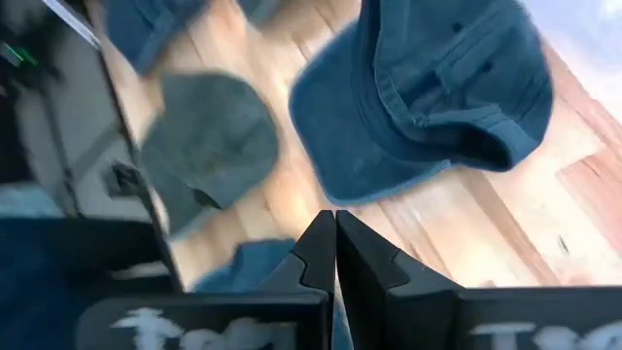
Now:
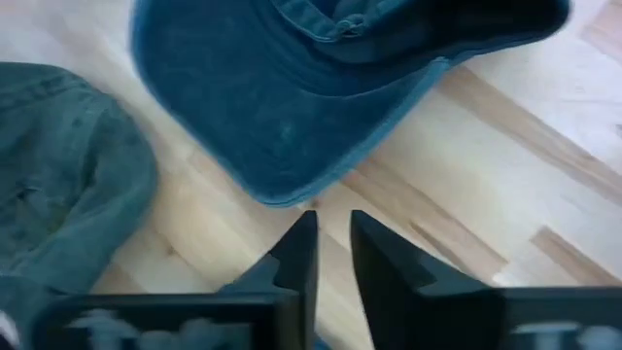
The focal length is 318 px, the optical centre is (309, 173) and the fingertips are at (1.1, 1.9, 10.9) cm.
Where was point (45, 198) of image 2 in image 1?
[211, 148]
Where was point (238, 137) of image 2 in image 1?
[329, 158]
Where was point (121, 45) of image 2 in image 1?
[283, 79]
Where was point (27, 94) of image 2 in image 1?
[223, 90]
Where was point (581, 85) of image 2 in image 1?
[544, 204]
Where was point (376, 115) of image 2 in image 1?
[407, 176]
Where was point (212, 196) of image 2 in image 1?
[301, 185]
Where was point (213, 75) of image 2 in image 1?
[330, 119]
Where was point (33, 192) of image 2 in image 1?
[205, 143]
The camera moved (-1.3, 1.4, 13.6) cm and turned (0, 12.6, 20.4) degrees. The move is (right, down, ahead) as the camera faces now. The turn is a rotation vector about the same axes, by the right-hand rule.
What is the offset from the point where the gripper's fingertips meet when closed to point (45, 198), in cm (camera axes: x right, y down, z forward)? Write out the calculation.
Match in image 1: (211, 148)
Lens distortion: small
Corrected for the turn = (211, 148) rotated by (0, -12.6, -20.4) degrees = (126, 198)
Shift in x = 126 - 45 = 81 px
Pixels from centre = 126 - 309 = -183 px
Depth = (focal length * move right - pixels from centre * move ahead) / shift = (318 * (-1.3) - (-183) * 13.6) / 81 = (-413.4 - (-2488.8)) / 81 = 2075.4 / 81 = 25.6 cm
Right of the camera ~ -21.6 cm
Down from the camera ~ 2.1 cm
From the fingertips = (right, down, depth) - fingertips = (-21.6, 2.1, 25.6) - (1.1, 1.9, 10.9) = (-22.7, 0.2, 14.7) cm
Between the fingers? no
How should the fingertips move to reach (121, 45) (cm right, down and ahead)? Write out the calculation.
Match in image 1: (283, 79)
Lens distortion: small
Corrected for the turn = (283, 79) rotated by (0, -12.6, -20.4) degrees = (178, 102)
Shift in x = 178 - 121 = 57 px
Pixels from centre = 178 - 309 = -131 px
Depth = (focal length * move right - pixels from centre * move ahead) / shift = (318 * (-1.3) - (-131) * 13.6) / 57 = (-413.4 - (-1781.6)) / 57 = 1368.2 / 57 = 24.0 cm
Right of the camera ~ -14.4 cm
Down from the camera ~ -9.9 cm
From the fingertips = (right, down, depth) - fingertips = (-14.4, -9.9, 24.0) - (1.1, 1.9, 10.9) = (-15.5, -11.8, 13.1) cm
Between the fingers? no
